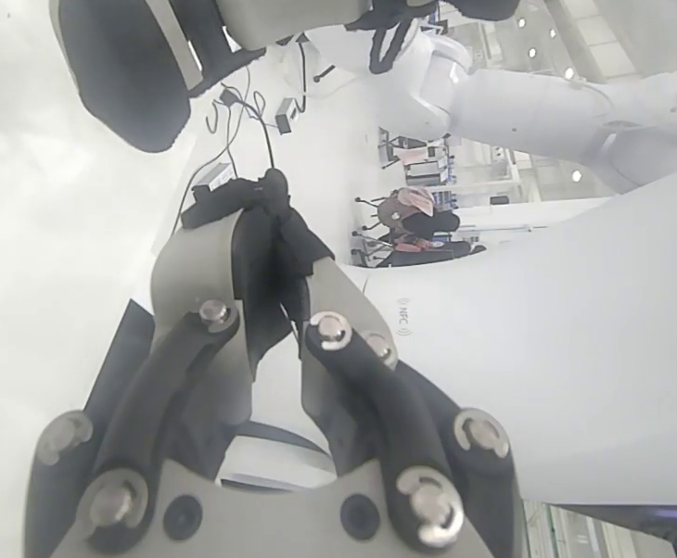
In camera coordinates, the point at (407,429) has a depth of 8 cm.
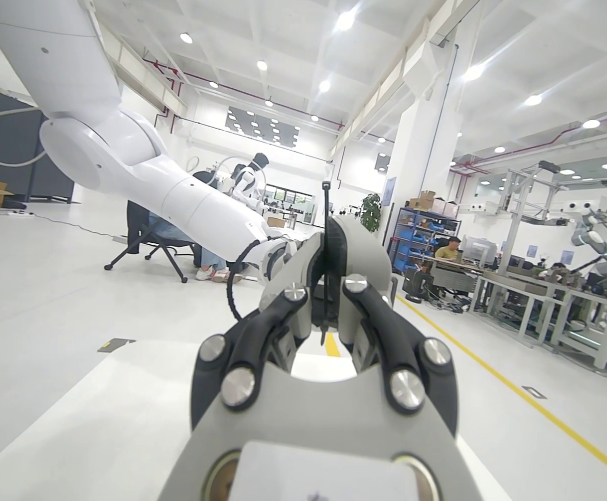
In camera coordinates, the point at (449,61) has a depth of 403 cm.
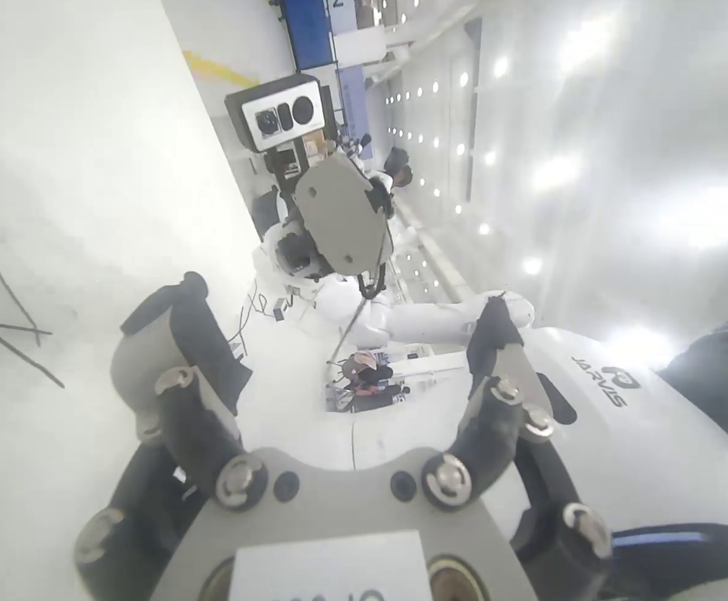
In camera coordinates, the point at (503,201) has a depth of 487 cm.
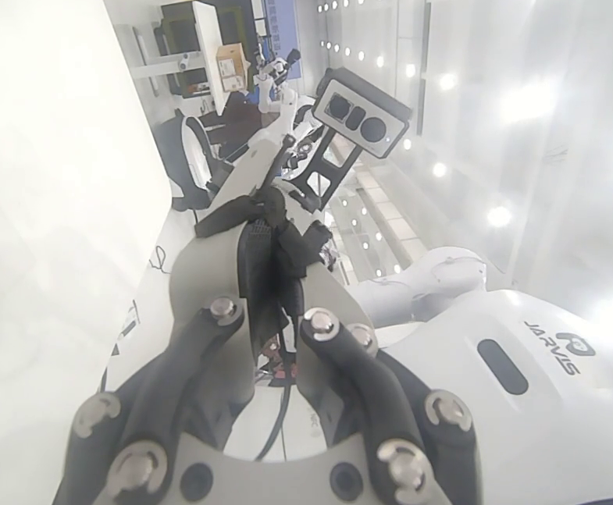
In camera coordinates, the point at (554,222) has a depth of 426 cm.
